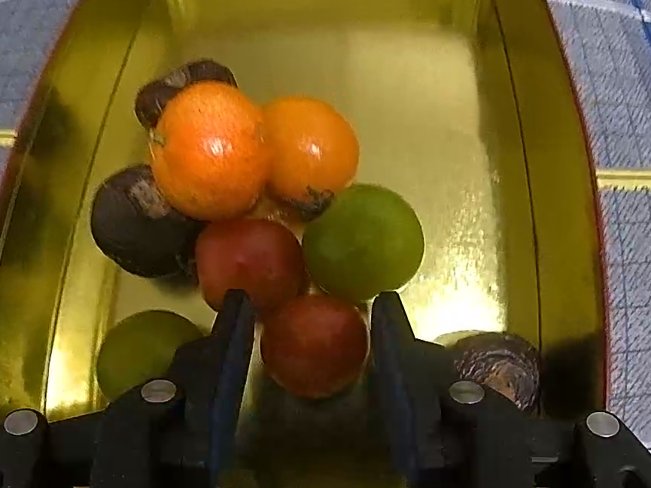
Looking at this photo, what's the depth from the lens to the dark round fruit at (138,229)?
13.6 centimeters.
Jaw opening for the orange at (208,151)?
3.4 centimeters.
